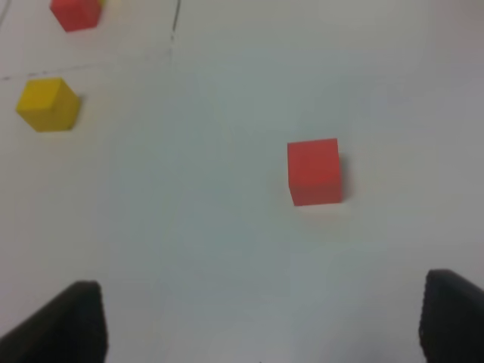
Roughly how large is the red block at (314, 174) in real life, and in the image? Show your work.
Actual span ≈ 5.0 cm
Edges: (311, 141), (317, 203)
Span in pixels = √((317 - 311)² + (203 - 141)²) = 62 px
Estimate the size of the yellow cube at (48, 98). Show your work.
Actual span ≈ 5.1 cm
Edges: (47, 79), (50, 131)
Span in pixels = √((50 - 47)² + (131 - 79)²) = 52 px
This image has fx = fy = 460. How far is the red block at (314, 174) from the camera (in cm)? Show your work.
Distance from the camera = focal length × actual span / span in pixels = 460 × 5.0 / 62 = 37.1 cm
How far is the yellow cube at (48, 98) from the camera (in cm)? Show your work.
Distance from the camera = focal length × actual span / span in pixels = 460 × 5.1 / 52 = 45.1 cm
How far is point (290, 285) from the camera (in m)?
0.344
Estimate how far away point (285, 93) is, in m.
0.440
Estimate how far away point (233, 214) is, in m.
0.384
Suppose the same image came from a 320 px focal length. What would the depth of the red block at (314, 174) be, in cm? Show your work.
Distance from the camera = focal length × actual span / span in pixels = 320 × 5.0 / 62 = 25.8 cm
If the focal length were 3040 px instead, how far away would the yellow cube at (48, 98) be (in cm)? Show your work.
Distance from the camera = focal length × actual span / span in pixels = 3040 × 5.1 / 52 = 298.2 cm
